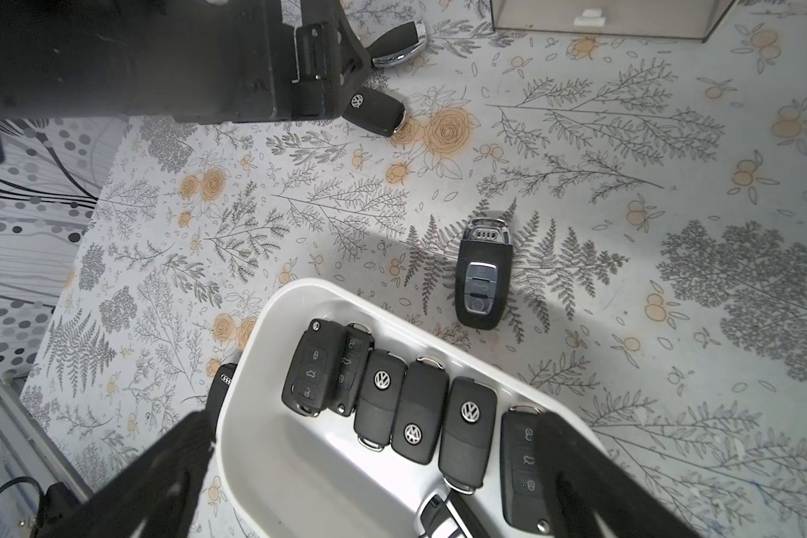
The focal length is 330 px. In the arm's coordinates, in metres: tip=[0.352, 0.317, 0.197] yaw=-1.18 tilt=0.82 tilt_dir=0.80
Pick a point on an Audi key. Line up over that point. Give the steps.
Audi key: pixel (482, 272)
Where the gripper would land: (461, 377)
Offset right in the image ≈ 0.020 m
Offset up in the image ≈ 0.070 m
Image right, in the arm's axes = (cos(yaw), sin(yaw)) = (cos(-1.18), sin(-1.18)) = (0.381, -0.925)
Image up, in the arm's axes = (-sin(yaw), cos(yaw)) = (0.925, 0.381)
Move = offset right × image right + offset up × image up = 0.020 × (0.381, -0.925) + 0.070 × (0.925, 0.381) = (0.072, 0.008) m
New position = tip + move = (0.352, 0.317) + (0.072, 0.008) = (0.424, 0.325) m
Distance to move = √(0.072² + 0.008²) = 0.072 m
Lined up before moving (within 0.02 m)? 0.072 ≥ 0.02, so no
